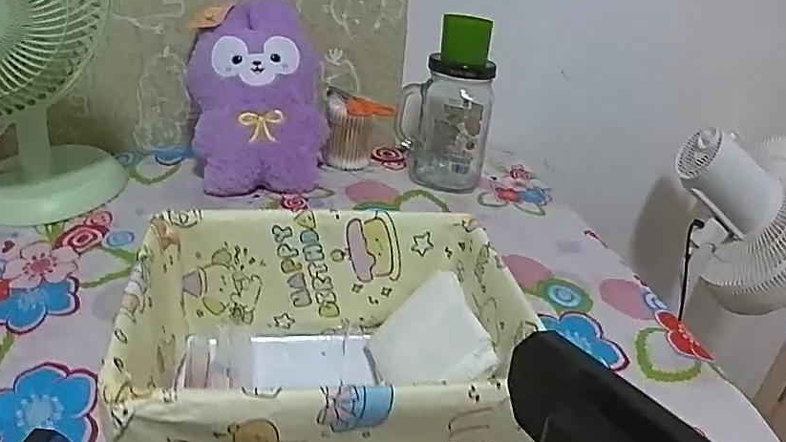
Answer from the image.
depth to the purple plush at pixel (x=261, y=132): 0.57 m.
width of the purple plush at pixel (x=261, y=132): 0.12 m.
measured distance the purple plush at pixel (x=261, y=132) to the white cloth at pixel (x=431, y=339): 0.33 m.
